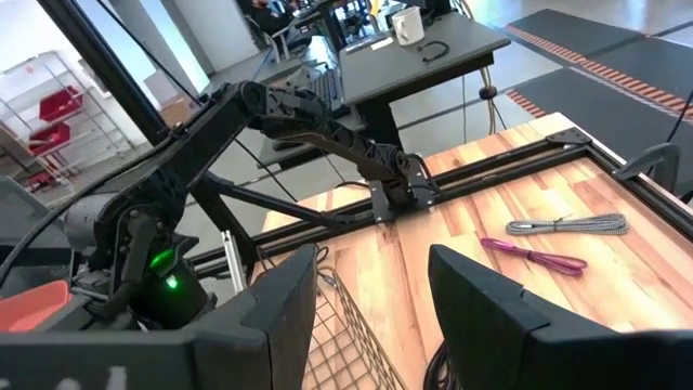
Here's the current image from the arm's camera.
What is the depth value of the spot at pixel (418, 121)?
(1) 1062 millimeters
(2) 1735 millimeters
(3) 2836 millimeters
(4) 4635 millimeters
(3)
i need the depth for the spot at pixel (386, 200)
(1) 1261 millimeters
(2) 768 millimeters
(2)
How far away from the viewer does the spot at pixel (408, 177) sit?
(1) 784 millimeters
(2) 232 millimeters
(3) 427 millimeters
(1)
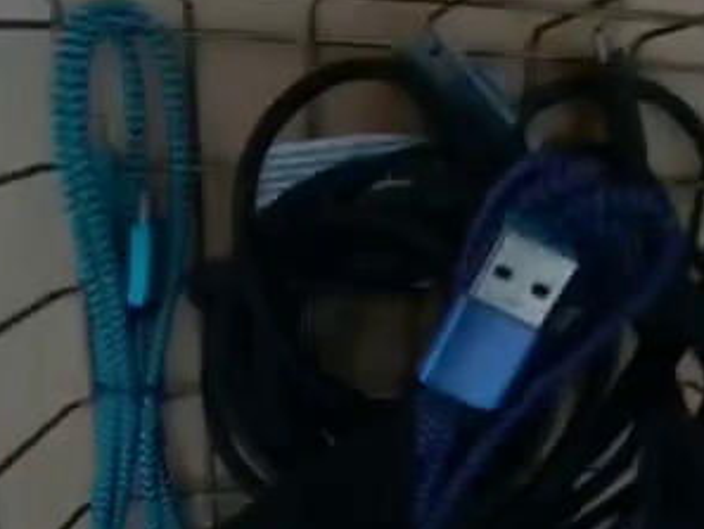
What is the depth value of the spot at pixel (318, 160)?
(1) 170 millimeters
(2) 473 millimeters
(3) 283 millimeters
(1)
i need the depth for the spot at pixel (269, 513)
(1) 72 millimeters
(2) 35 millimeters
(1)
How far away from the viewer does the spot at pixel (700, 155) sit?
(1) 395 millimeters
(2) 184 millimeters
(2)
